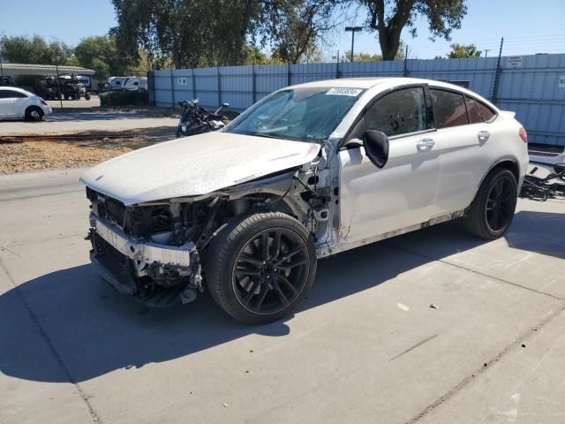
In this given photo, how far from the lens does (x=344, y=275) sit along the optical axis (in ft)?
14.4

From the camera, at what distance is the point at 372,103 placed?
13.0ft

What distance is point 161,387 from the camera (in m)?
2.76

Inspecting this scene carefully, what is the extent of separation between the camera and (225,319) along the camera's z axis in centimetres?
357

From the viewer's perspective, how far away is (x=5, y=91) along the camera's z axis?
20.7 meters

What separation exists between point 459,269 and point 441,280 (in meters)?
0.35

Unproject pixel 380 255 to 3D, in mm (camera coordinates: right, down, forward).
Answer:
(1031, 462, 4859)

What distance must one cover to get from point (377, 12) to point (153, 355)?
25129 millimetres

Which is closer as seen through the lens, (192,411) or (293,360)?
(192,411)

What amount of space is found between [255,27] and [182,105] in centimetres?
2496

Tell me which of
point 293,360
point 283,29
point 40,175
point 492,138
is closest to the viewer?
point 293,360

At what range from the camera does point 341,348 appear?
3162 mm

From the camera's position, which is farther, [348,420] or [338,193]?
[338,193]

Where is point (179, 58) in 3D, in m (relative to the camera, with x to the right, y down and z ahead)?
(-7.51, -11.19, 33.59)

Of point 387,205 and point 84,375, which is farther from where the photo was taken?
point 387,205

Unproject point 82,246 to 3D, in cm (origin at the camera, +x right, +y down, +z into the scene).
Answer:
(-225, 39, 516)

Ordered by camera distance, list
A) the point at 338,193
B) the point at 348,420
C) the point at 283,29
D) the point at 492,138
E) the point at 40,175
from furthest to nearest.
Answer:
1. the point at 283,29
2. the point at 40,175
3. the point at 492,138
4. the point at 338,193
5. the point at 348,420

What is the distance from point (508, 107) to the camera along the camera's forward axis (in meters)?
14.4

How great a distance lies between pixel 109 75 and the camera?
75375 mm

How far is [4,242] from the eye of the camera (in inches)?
209

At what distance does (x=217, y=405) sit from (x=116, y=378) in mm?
708

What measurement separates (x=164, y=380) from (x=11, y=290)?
213cm

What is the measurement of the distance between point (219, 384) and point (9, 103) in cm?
2211
